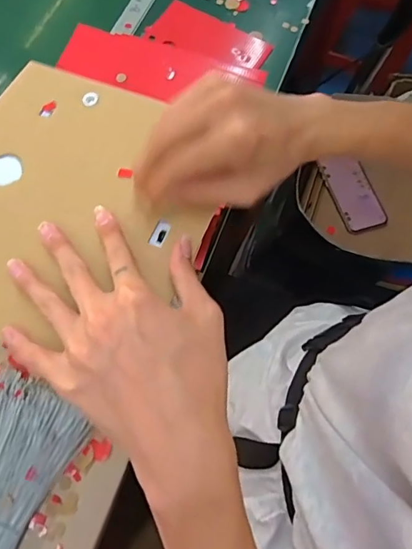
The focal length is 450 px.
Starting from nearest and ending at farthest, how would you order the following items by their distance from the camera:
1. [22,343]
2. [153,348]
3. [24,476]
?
[153,348]
[22,343]
[24,476]

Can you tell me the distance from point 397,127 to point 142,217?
0.662 feet

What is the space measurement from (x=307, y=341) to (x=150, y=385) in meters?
0.26

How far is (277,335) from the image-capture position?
0.51 metres

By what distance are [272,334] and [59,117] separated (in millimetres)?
323

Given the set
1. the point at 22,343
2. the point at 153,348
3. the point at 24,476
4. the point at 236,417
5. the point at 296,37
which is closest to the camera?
the point at 153,348

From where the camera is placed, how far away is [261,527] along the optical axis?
432 millimetres

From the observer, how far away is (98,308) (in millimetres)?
257

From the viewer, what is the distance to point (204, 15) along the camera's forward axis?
2.665 ft

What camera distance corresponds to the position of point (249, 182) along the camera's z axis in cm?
29.5

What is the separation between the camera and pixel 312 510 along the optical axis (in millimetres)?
361

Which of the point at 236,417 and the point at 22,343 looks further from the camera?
the point at 236,417

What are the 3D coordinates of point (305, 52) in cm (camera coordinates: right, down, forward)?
(41.3, -94.4, 178.4)

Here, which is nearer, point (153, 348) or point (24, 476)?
point (153, 348)

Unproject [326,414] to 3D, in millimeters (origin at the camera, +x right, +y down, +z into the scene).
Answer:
(86, 97, 366)

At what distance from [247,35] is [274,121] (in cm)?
65.0

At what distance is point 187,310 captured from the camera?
26.8 cm

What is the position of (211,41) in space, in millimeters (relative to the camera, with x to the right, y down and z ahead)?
(10, -453, 799)

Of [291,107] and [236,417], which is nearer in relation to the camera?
[291,107]

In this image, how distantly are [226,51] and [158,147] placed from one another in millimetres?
628

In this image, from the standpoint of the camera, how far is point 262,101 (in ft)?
0.91

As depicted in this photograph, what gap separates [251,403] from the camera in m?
0.48

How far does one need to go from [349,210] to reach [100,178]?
580 millimetres
